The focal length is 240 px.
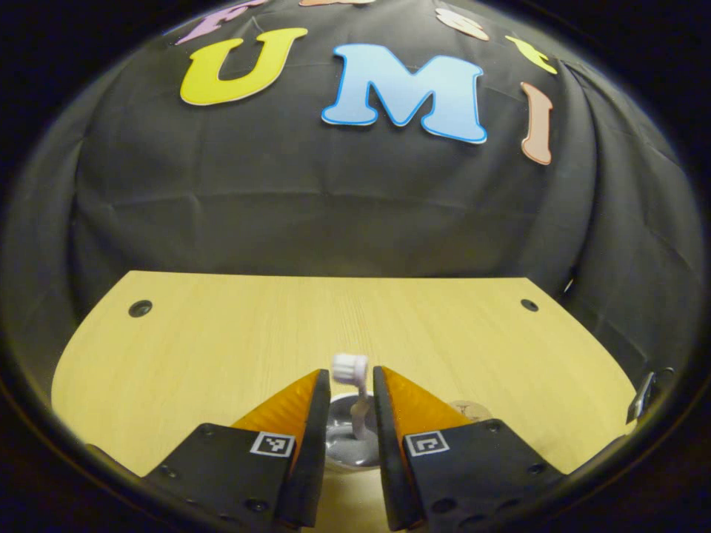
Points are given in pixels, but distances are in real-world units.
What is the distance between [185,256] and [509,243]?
3.396 ft

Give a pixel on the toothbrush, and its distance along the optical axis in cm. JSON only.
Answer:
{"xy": [351, 367], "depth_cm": 11.8}

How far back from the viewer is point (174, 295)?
475 millimetres

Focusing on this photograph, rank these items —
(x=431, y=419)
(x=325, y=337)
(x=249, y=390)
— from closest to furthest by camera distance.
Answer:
1. (x=431, y=419)
2. (x=249, y=390)
3. (x=325, y=337)

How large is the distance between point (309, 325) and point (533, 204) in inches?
32.20

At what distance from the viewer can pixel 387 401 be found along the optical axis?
98mm

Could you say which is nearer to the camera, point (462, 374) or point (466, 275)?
point (462, 374)

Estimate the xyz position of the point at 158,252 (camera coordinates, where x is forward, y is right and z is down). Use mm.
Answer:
(540, -605, -53)

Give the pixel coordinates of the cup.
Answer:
(352,443)

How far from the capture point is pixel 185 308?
1.438 feet

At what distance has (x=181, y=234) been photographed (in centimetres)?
53.6

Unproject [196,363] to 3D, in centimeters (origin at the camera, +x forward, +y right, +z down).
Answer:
(30.4, -26.9, 18.7)

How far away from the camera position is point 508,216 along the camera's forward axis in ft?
2.081

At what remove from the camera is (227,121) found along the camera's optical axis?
0.417 metres

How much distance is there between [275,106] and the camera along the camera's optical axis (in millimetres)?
421

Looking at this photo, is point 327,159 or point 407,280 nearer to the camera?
point 327,159

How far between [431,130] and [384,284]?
503 millimetres

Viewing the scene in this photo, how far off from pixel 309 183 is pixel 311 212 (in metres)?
0.084

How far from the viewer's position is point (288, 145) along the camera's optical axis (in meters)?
0.487
